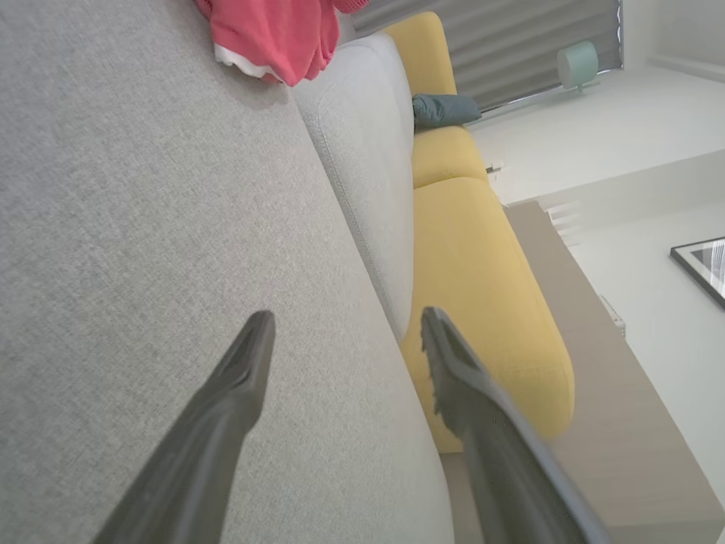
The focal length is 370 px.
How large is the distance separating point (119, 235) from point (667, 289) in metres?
1.922

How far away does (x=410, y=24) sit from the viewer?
247.7 centimetres

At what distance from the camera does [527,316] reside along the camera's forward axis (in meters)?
0.879

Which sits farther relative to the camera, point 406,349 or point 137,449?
point 406,349

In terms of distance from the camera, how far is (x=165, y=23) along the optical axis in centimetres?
20.8

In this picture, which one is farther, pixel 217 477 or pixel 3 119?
pixel 3 119

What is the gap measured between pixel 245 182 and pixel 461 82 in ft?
12.192

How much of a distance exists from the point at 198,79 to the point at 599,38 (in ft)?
13.236

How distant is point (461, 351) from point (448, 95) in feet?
8.802

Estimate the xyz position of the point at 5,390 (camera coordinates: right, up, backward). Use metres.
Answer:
(-0.110, -0.036, -0.103)

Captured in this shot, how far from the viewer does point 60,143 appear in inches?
5.24

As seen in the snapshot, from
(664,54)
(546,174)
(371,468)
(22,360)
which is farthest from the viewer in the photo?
(664,54)

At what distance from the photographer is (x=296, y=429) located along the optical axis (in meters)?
0.233

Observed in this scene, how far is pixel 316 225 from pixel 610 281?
69.10 inches

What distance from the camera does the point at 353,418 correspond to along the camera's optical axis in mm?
312

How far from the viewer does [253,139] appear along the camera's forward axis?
26.7 centimetres

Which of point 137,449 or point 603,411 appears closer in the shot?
point 137,449

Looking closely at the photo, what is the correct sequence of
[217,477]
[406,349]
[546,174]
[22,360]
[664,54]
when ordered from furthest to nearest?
1. [664,54]
2. [546,174]
3. [406,349]
4. [22,360]
5. [217,477]

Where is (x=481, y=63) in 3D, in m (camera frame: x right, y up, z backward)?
(1.044, 1.833, -3.335)

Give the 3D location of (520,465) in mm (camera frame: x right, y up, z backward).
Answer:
(26, -32, -61)

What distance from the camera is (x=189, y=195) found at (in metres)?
0.190

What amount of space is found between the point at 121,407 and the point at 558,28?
4.038 metres

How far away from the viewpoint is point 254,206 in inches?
9.68
